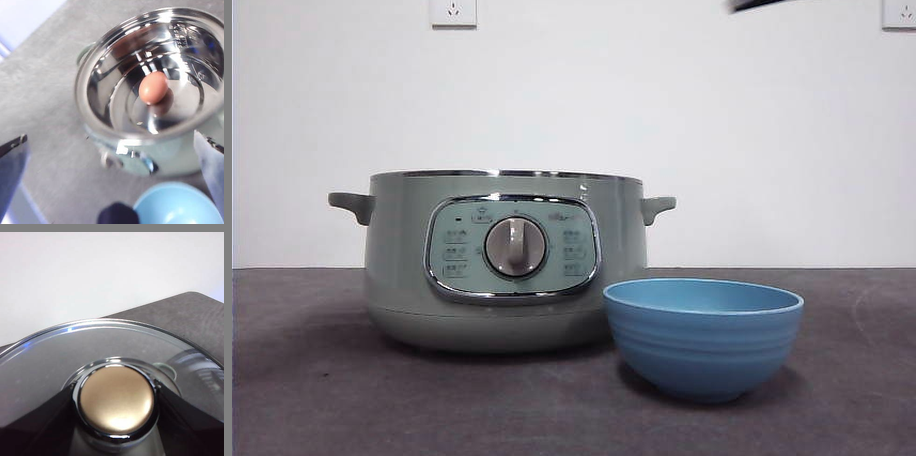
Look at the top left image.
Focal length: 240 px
**how far forward along the gripper's pointing direction is the brown egg seen at column 153, row 87 relative to the finger tips**
9.5 in ahead.

**Left or right: where is the brown egg seen at column 153, row 87 relative to the jaws?**
Right!

